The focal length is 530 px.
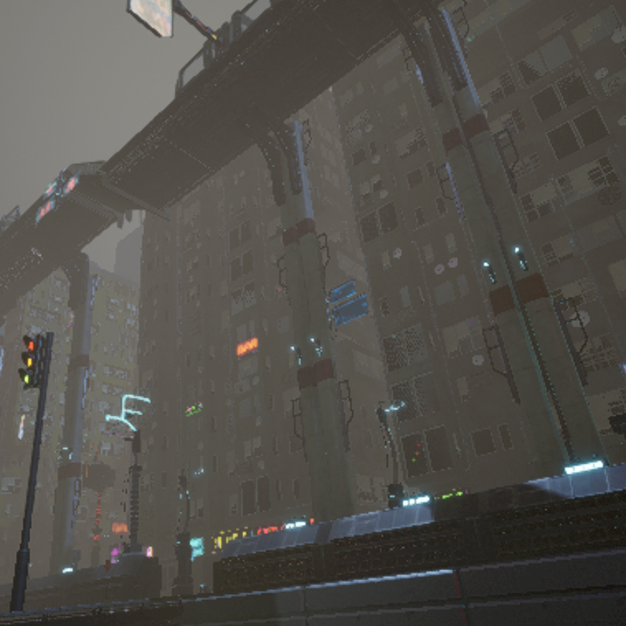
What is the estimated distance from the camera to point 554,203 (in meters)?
29.5

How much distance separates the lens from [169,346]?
4749 centimetres

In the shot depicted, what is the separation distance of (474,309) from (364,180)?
12374mm

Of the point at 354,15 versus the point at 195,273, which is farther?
the point at 195,273

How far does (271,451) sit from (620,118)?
1100 inches

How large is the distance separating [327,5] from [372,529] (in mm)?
24945

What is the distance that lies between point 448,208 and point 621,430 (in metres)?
19.2

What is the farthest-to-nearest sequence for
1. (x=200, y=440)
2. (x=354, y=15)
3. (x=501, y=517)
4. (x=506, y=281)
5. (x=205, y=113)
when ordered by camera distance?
(x=200, y=440) > (x=205, y=113) > (x=354, y=15) > (x=506, y=281) > (x=501, y=517)

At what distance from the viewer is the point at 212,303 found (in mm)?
45158

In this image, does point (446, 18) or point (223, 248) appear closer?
point (446, 18)

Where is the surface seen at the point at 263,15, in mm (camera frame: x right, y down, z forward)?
(-2762, -16245, 29271)

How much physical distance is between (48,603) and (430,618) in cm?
2394

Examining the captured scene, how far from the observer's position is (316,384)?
1083 inches

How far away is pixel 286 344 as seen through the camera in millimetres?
38942

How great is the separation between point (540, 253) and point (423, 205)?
328 inches

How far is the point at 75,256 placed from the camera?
154ft

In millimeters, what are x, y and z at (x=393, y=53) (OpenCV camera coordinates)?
(6120, -19791, 41144)

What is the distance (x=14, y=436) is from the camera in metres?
63.9

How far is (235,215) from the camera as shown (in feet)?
147

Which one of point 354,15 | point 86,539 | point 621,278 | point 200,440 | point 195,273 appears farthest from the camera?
point 86,539

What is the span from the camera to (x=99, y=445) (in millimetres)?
74328

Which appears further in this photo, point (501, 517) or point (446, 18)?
point (446, 18)

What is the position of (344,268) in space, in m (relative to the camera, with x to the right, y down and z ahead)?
(2.53, -3.65, 44.05)
